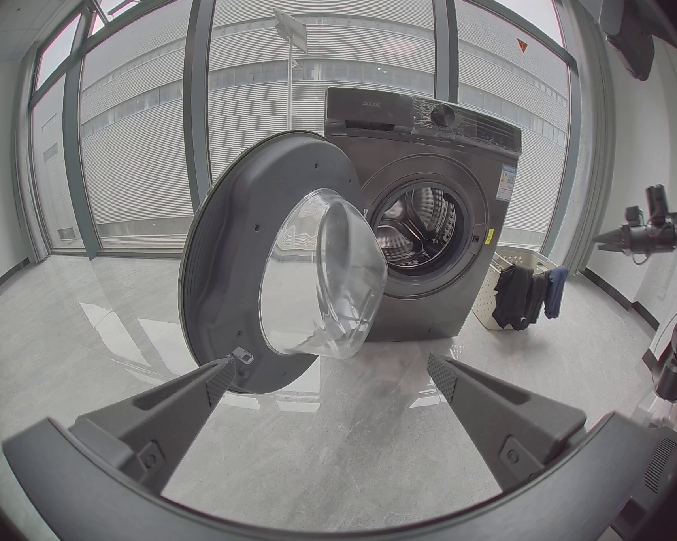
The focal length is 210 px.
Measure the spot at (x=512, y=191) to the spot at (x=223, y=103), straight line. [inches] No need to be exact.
58 in

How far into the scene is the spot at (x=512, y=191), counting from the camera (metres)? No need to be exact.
0.50 m

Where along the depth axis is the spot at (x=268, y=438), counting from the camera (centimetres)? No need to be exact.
46 cm

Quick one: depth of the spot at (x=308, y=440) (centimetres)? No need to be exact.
47 cm

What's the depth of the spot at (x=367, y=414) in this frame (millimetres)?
552 mm

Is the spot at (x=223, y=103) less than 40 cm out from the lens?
no

